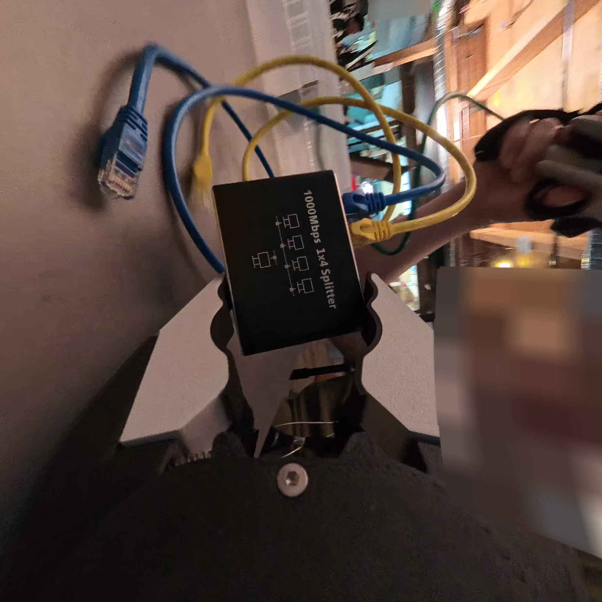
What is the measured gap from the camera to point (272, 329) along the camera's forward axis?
119mm

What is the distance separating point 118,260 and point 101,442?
0.077 meters

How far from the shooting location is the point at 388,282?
0.385m

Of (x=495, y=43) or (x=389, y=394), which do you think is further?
(x=495, y=43)

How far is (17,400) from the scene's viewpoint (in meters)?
0.075

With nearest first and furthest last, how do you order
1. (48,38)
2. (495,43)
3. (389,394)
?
(389,394) < (48,38) < (495,43)

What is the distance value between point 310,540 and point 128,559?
0.094ft

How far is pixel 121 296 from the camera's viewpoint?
0.364ft

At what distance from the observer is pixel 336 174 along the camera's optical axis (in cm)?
40.2

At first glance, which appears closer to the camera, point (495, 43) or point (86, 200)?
point (86, 200)

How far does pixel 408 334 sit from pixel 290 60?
0.249 m

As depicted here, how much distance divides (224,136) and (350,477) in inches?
10.27

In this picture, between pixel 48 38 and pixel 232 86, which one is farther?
pixel 232 86

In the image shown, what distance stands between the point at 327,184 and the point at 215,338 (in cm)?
8.7

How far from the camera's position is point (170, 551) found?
0.141 feet

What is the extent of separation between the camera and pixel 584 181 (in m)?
0.173

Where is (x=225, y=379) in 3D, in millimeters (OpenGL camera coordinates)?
(-21, -22, -75)

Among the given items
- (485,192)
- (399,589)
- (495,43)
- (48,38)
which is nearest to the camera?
(399,589)

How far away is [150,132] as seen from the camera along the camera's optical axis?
139mm

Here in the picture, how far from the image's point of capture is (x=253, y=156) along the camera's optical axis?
289 millimetres

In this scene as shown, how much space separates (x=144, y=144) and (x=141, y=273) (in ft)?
0.184

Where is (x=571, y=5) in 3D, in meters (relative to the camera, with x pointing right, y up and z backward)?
(2.411, 2.637, -2.285)

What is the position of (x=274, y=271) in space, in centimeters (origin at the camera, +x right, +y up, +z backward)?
(-1.2, 1.4, -12.1)
